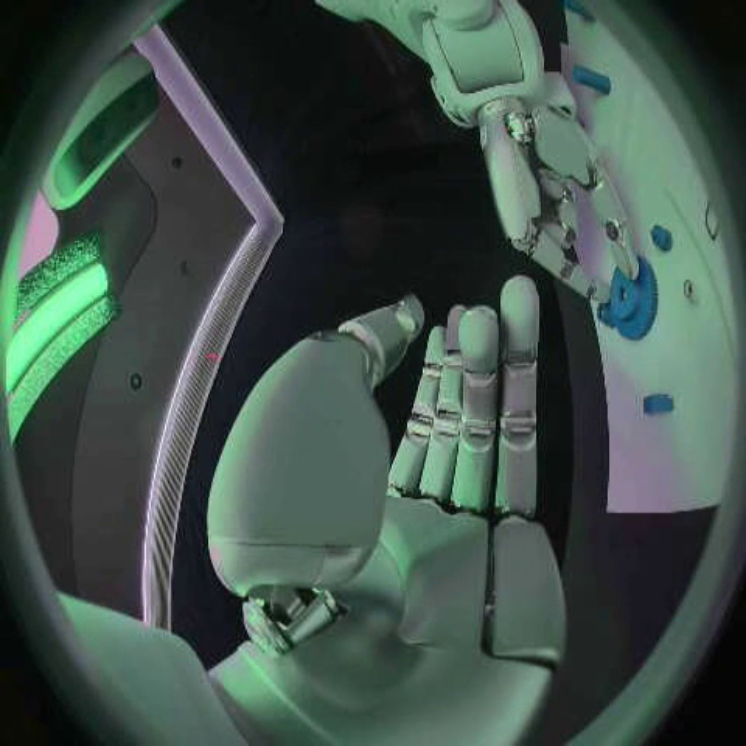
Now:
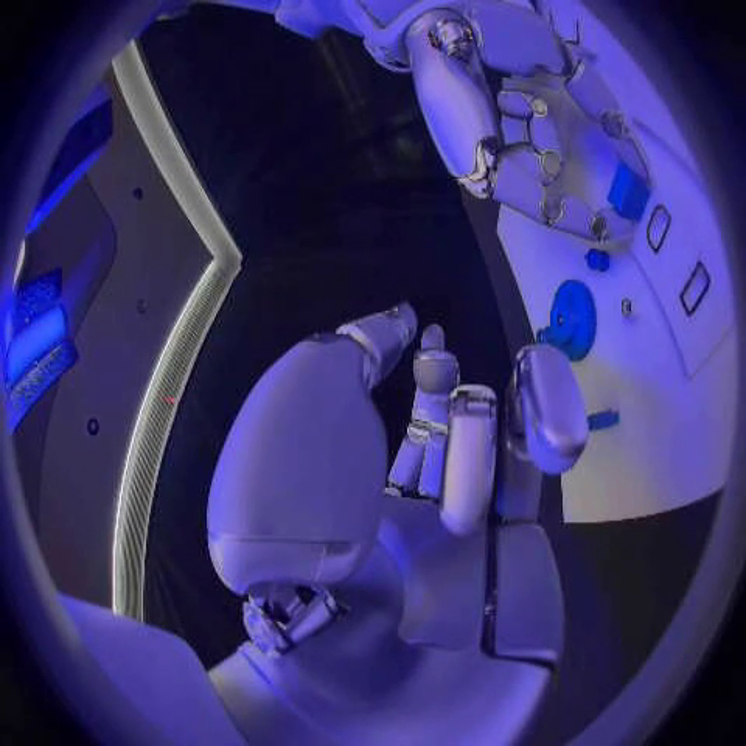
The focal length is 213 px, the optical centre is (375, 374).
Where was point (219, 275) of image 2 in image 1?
[262, 238]
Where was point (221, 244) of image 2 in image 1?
[263, 208]
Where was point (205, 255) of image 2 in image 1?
[247, 219]
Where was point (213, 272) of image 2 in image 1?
[256, 235]
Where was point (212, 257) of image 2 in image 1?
[254, 220]
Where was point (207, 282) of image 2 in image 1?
[250, 243]
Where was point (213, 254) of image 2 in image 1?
[255, 217]
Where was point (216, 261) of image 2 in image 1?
[258, 225]
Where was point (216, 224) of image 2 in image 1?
[257, 190]
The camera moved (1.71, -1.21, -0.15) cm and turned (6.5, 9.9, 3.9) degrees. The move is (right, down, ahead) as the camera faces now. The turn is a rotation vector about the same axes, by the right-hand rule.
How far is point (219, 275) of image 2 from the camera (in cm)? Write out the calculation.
Same point in image 1: (262, 238)
Lens distortion: too large to triangulate
Depth ≈ 119.5 cm
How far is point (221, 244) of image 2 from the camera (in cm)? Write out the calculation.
Same point in image 1: (263, 208)
Lens distortion: too large to triangulate
Depth ≈ 119.9 cm
